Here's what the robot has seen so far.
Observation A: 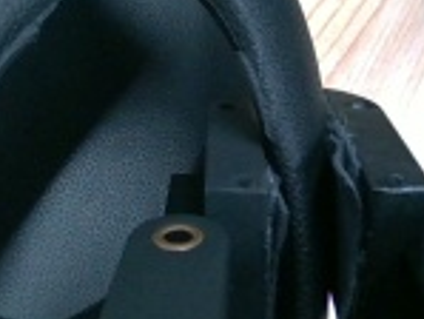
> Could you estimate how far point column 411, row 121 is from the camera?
15.5 cm
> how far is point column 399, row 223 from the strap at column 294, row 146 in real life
1.7 cm
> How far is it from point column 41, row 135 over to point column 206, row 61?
3.4 cm
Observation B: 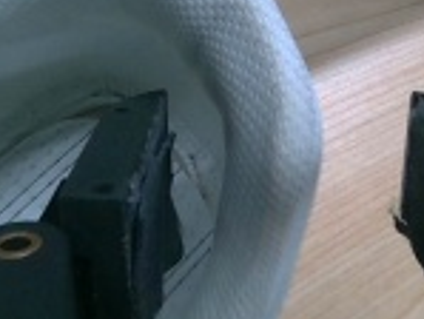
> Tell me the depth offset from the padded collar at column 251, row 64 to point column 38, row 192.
6.2 cm
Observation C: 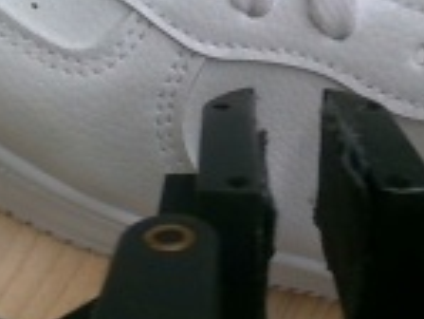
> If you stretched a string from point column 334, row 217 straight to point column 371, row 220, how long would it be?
1.6 cm
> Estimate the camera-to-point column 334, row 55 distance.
10.5 cm
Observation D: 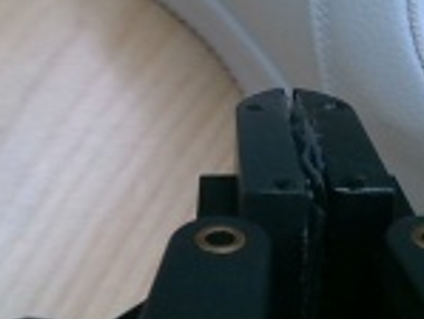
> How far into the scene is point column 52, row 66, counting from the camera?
20.8 cm
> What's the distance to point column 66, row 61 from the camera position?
21.0 cm
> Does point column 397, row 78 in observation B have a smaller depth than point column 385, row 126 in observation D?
No
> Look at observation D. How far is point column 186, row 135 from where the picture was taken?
21.0 cm
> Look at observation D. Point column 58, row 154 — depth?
19.5 cm
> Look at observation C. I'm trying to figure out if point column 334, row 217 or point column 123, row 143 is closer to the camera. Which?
Point column 334, row 217
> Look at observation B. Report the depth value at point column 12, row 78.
14.0 cm
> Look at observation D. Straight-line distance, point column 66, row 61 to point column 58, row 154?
3.6 cm
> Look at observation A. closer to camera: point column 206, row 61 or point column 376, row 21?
Point column 206, row 61
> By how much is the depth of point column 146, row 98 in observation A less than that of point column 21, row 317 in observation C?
3.7 cm
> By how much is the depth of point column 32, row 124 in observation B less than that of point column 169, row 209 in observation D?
3.6 cm
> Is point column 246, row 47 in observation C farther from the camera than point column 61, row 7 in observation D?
No
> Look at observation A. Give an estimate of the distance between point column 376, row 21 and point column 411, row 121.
2.7 cm
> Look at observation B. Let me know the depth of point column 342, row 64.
19.7 cm
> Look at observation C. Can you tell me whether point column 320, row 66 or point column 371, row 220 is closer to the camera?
Point column 371, row 220
